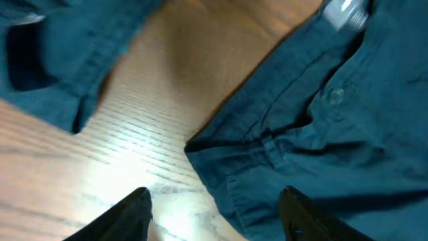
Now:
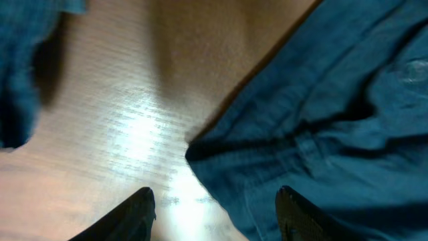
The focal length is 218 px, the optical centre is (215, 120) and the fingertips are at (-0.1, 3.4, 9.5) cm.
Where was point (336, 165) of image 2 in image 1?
[291, 160]
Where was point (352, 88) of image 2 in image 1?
[298, 107]
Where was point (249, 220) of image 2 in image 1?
[230, 204]
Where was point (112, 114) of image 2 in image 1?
[133, 119]
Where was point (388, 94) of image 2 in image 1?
[321, 111]
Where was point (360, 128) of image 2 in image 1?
[304, 133]
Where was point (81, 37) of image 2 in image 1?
[122, 68]
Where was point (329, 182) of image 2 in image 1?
[287, 173]
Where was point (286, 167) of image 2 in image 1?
[255, 160]
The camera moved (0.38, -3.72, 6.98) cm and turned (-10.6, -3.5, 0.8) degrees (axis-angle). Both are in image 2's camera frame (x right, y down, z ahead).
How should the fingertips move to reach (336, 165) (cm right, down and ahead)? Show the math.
Match in image 1: (291, 160)
Lens distortion: small
With the camera's turn undone = (291, 160) rotated by (10.6, 3.5, -0.8) degrees = (305, 119)
Parallax in y = 119 − 165 = -46 px
Pixels from centre = 119 − 120 = -1 px
Depth = (focal length × move down − pixels from centre × move ahead) ÷ parallax = (218 × (-3.72) − (-1) × 6.98) ÷ (-46) = (-810.96 − (-6.98)) ÷ (-46) = -803.98 ÷ (-46) = 17.5 cm
Right of the camera = (x − centre x) × depth ÷ focal length = (336 − 215) × 17.5 ÷ 218 = 9.7 cm
Down from the camera = (y − centre y) × depth ÷ focal length = (165 − 120) × 17.5 ÷ 218 = 3.6 cm
From the fingertips = (right, down, depth) − fingertips = (9.7, 3.6, 17.5) − (-0.1, 3.4, 9.5) = (9.8, 0.2, 8.0) cm
If I closed now, would that point be between the fingertips? no
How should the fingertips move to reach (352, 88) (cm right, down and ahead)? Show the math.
Match in image 1: (298, 107)
Lens distortion: small
With the camera's turn undone = (298, 107) rotated by (10.6, 3.5, -0.8) degrees = (316, 63)
Parallax in x = 316 − 352 = -36 px
Pixels from centre = 316 − 215 = 101 px
Depth = (focal length × move right − pixels from centre × move ahead) ÷ parallax = (218 × 0.38 − 101 × 6.98) ÷ (-36) = (82.84 − 704.98) ÷ (-36) = -622.14 ÷ (-36) = 17.3 cm
Right of the camera = (x − centre x) × depth ÷ focal length = (352 − 215) × 17.3 ÷ 218 = 10.9 cm
Down from the camera = (y − centre y) × depth ÷ focal length = (88 − 120) × 17.3 ÷ 218 = -2.5 cm
From the fingertips = (right, down, depth) − fingertips = (10.9, -2.5, 17.3) − (-0.1, 3.4, 9.5) = (11.0, -5.9, 7.8) cm
If I closed now, would that point be between the fingertips? no
